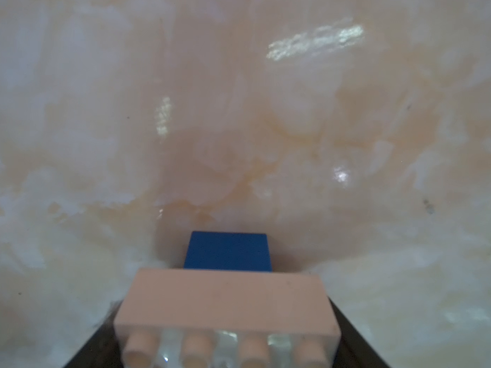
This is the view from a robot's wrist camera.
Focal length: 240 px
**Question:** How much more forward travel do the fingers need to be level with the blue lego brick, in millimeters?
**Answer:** About 5 millimetres.

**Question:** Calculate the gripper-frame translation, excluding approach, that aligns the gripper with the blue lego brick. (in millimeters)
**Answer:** 2 millimetres left; 25 millimetres up.

